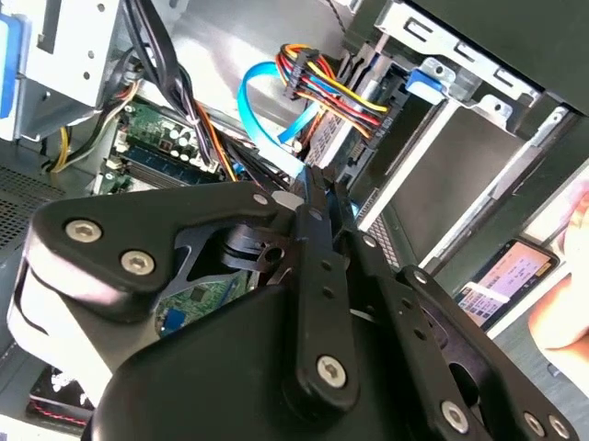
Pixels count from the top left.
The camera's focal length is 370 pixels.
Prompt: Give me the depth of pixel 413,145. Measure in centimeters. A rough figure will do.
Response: 19

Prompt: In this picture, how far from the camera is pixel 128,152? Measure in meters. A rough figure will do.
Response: 0.32

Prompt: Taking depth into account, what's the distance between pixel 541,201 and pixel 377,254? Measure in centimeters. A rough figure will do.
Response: 12

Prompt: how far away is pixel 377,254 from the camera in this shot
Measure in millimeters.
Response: 120

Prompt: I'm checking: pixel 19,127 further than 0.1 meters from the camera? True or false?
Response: True.

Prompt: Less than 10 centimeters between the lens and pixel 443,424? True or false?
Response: True.

